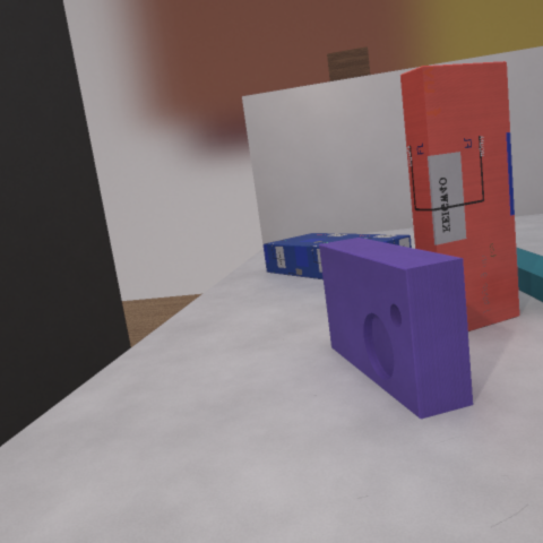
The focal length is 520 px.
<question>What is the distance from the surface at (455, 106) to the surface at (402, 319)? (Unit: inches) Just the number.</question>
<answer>6.0</answer>
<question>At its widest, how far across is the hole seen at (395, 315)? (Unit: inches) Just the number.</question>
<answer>0.4</answer>
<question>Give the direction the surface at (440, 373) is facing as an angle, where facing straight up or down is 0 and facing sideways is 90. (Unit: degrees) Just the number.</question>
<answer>90</answer>
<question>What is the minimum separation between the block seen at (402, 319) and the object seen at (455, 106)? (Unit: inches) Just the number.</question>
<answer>1.4</answer>
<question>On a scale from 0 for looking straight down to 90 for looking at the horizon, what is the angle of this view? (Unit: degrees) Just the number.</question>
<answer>80</answer>
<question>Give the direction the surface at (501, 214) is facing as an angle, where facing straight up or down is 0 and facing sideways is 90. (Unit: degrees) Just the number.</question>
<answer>90</answer>
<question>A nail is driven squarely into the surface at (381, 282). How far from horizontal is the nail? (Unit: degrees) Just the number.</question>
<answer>0</answer>
